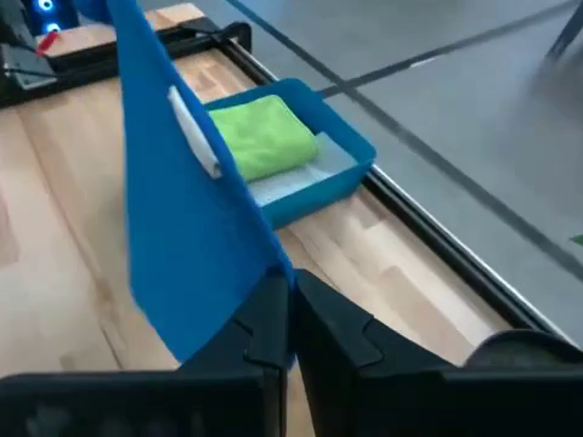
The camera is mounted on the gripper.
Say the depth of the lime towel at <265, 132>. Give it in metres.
Approx. 0.484 m.
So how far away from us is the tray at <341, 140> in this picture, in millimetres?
Approx. 526 mm.
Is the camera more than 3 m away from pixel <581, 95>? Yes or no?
No.
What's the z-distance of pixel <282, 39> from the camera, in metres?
Approx. 2.427 m.
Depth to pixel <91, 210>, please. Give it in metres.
Approx. 0.464 m.
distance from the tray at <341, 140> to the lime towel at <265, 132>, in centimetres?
Approx. 10.6 cm.
